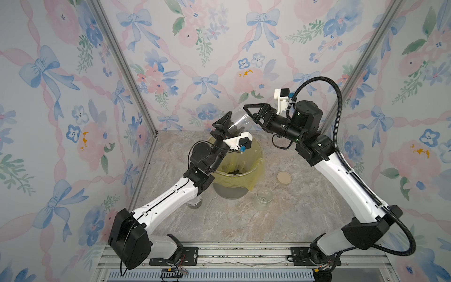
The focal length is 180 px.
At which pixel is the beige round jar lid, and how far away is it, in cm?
(284, 177), 99.4 cm
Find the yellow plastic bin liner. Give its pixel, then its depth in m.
(240, 170), 0.968 m
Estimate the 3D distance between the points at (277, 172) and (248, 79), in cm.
55.5
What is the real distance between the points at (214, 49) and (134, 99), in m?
0.54
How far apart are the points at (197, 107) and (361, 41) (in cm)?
90.3
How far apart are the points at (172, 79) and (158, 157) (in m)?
0.48
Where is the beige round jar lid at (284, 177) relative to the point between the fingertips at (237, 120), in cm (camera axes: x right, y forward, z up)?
28.4, 35.2, -26.4
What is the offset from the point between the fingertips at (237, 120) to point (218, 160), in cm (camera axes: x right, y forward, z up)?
-6.5, -5.5, -14.3
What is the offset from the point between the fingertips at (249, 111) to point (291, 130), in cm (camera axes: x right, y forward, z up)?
11.4, -9.7, -7.8
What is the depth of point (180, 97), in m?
1.06
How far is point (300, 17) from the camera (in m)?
0.77
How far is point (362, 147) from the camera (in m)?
0.90
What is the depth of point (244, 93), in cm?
104.5
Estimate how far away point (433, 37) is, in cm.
59.1
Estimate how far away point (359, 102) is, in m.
0.93
